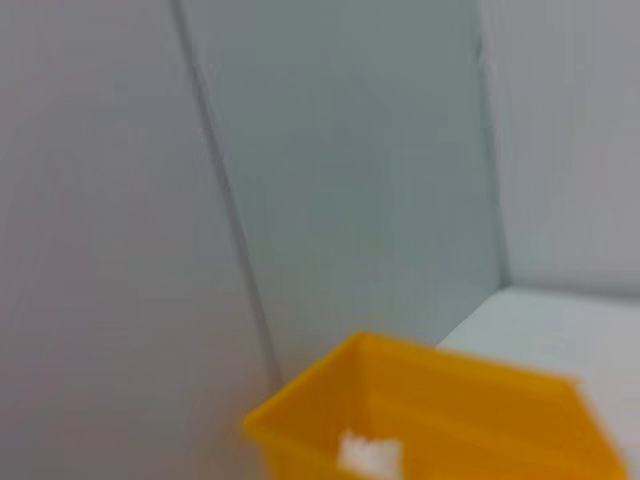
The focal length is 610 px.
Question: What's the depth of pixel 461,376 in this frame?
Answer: 45.1 centimeters.

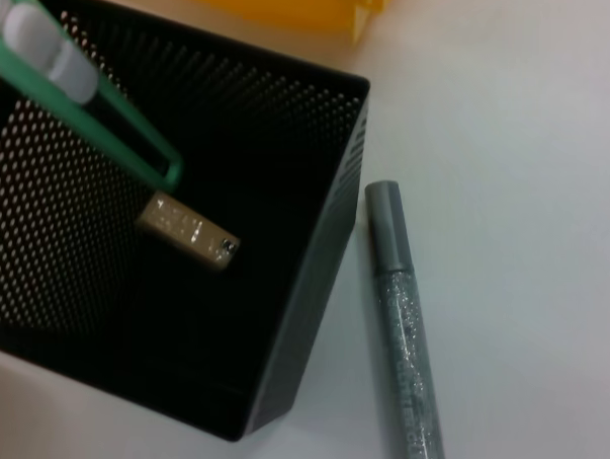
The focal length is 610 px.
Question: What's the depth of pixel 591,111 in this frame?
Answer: 22.6 centimeters.

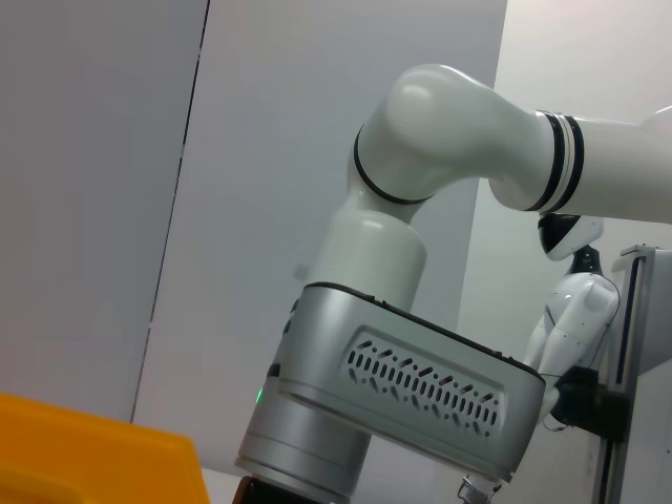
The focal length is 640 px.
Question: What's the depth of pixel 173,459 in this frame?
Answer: 46.5 centimeters.

